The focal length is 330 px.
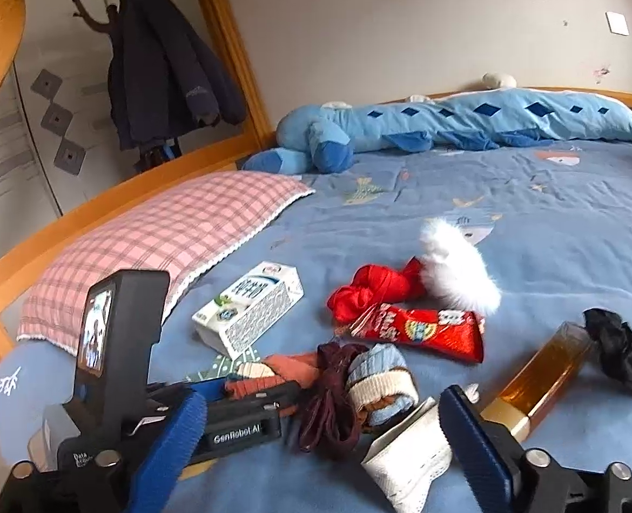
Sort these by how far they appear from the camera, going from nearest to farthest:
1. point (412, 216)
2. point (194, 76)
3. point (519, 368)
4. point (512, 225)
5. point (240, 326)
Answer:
point (519, 368), point (240, 326), point (512, 225), point (412, 216), point (194, 76)

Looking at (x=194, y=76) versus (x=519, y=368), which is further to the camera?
(x=194, y=76)

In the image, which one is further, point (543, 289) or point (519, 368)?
point (543, 289)

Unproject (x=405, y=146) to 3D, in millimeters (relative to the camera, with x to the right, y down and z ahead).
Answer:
(283, -362, 1004)

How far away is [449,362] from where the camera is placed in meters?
0.229

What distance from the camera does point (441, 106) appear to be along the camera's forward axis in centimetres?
95.3

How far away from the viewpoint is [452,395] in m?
0.096

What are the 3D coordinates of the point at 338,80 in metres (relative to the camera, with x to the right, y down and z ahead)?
(0.086, -0.693, 1.164)

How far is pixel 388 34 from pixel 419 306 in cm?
114.6

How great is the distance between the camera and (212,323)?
0.298 metres

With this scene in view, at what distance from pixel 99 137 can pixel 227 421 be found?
1660mm

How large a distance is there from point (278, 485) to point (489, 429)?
6.16 inches

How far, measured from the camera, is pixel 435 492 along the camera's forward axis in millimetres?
143

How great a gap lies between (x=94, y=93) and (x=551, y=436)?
191.5 cm

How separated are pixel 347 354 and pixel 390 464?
3.76 inches

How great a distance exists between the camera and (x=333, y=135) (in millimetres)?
993

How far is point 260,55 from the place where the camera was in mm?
1206

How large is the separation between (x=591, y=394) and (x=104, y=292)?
1.008ft

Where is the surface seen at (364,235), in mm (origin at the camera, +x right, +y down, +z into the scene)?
(76, -34, 512)

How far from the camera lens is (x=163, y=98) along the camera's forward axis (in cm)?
95.6

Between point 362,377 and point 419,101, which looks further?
point 419,101

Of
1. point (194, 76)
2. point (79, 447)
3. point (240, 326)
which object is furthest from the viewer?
point (194, 76)

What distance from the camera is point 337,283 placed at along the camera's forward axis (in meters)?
0.388
